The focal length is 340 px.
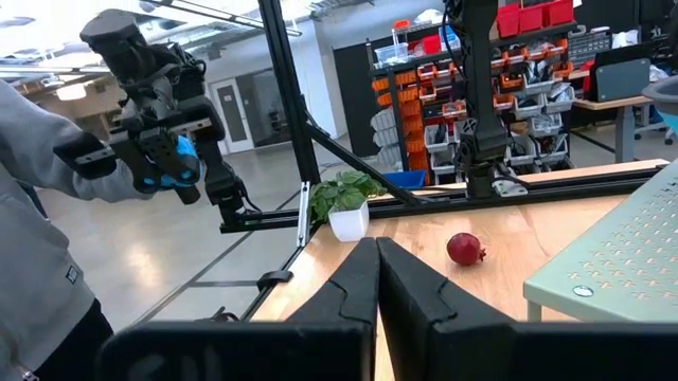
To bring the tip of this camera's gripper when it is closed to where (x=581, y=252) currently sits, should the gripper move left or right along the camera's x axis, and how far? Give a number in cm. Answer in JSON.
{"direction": "right", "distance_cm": 15.0}

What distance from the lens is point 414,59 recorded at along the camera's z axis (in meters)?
2.458

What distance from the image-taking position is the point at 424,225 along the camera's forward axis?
2.227 feet

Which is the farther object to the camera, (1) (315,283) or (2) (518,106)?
(2) (518,106)

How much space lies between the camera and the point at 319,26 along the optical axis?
498.2 cm

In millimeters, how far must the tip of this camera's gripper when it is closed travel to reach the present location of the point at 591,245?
203

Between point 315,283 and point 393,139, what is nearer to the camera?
point 315,283

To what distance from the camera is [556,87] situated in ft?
6.571

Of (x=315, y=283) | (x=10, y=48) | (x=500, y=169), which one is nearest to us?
(x=315, y=283)

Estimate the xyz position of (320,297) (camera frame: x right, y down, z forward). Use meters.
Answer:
(-0.004, 0.020, 0.066)

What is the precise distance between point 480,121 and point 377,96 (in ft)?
7.399

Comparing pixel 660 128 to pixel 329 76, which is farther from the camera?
pixel 329 76

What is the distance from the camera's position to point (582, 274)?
20.4 centimetres

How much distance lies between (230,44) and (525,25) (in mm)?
4351

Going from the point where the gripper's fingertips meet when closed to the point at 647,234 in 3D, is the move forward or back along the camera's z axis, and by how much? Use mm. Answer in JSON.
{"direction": "forward", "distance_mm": 120}

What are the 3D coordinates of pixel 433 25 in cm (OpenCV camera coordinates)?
(90.6, -161.3, 329.0)

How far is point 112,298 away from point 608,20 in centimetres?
543.1

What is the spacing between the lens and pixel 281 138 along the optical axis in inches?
206.86

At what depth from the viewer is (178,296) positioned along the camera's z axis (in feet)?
7.765

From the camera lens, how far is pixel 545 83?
1.963 m

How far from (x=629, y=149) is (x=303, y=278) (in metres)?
2.571

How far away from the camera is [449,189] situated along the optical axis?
0.819 m

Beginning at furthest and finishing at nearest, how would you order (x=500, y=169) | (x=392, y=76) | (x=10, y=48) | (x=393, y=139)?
(x=10, y=48) → (x=393, y=139) → (x=392, y=76) → (x=500, y=169)

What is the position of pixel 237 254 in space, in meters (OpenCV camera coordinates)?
(-0.861, 0.522, 2.874)

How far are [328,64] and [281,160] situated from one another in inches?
62.93

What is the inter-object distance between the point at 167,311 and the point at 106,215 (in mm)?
3805

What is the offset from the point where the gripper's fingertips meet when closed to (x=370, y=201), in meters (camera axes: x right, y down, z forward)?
(0.061, 0.003, 0.711)
